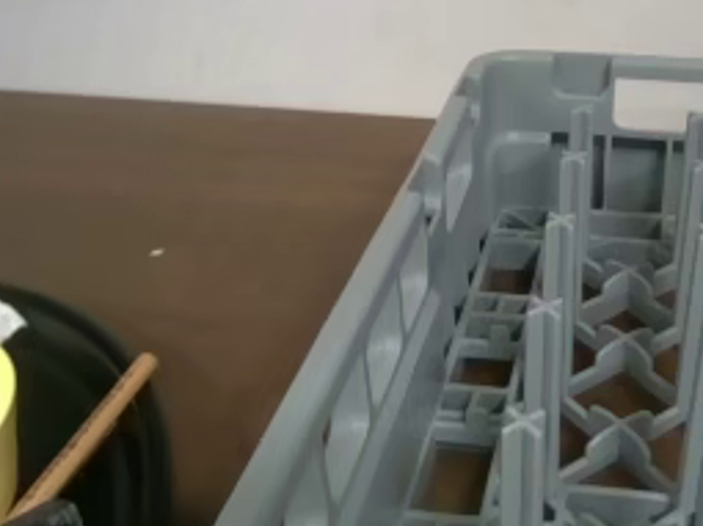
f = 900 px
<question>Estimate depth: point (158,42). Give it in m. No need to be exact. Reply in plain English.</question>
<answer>Along the camera's viewing axis, point (158,42) is 0.68 m out.</answer>
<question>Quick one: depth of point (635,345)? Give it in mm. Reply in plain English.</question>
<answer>Point (635,345) has a depth from the camera of 362 mm.</answer>
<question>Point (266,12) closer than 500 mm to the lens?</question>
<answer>No.</answer>
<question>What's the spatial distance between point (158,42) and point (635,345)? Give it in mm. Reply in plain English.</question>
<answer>The distance from point (158,42) to point (635,345) is 457 mm.</answer>
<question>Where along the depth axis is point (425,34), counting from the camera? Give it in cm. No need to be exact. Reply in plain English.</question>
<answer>Measured from the camera, point (425,34) is 62 cm away.</answer>
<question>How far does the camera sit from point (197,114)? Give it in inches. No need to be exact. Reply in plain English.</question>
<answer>The distance between the lens and point (197,114) is 27 in.</answer>
